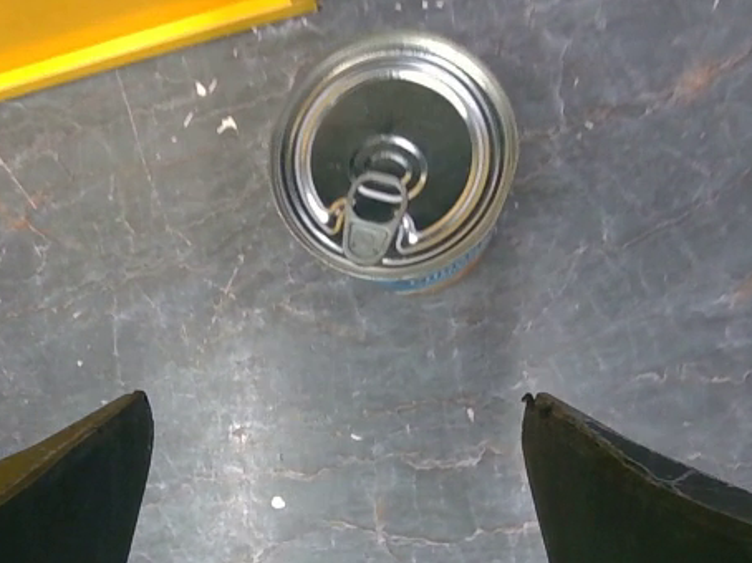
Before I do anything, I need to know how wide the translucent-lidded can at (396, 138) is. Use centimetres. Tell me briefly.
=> The physical width of the translucent-lidded can at (396, 138) comes out to 8.3 cm.
